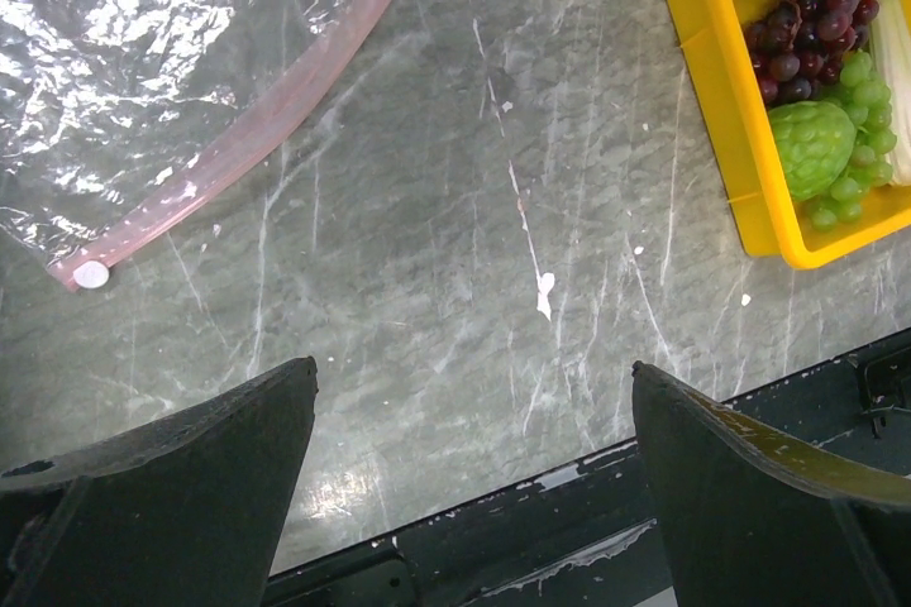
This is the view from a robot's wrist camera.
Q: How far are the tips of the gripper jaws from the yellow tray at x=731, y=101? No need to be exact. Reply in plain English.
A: From the end effector fingertips to the yellow tray at x=731, y=101 it is 14 in.
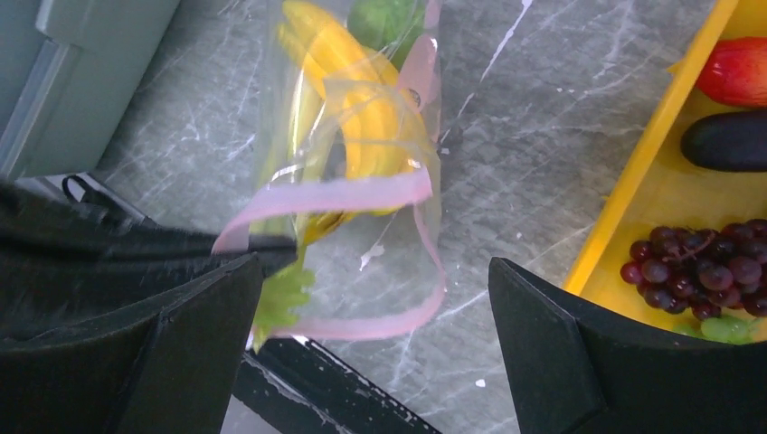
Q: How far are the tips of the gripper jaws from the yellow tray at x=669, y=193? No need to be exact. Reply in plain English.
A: From the end effector fingertips to the yellow tray at x=669, y=193 it is 13 in.
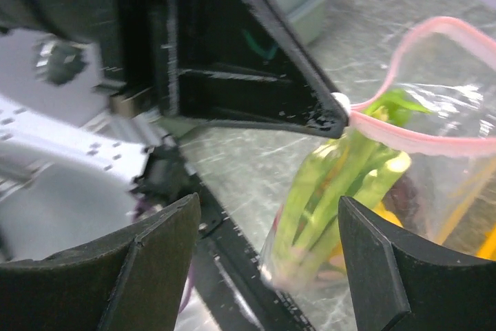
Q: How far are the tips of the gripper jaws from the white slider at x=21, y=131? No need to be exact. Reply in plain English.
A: From the end effector fingertips to the white slider at x=21, y=131 it is 15 in.
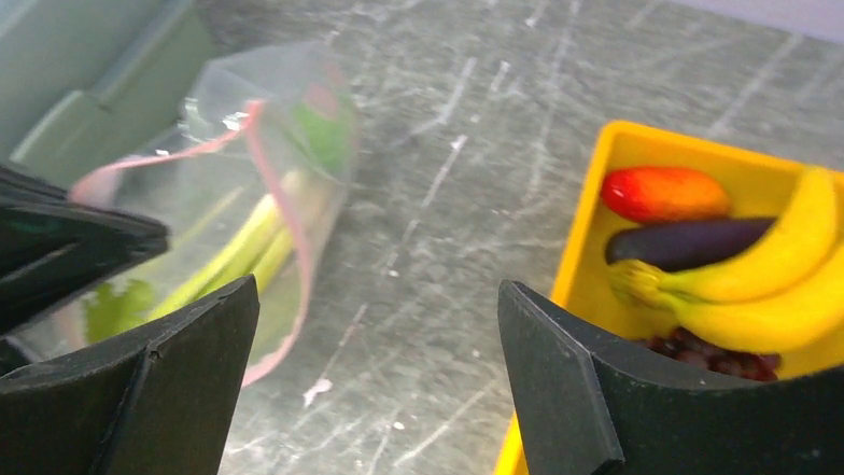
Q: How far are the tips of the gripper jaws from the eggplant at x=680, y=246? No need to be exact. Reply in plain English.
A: From the end effector fingertips to the eggplant at x=680, y=246 it is 14 in.
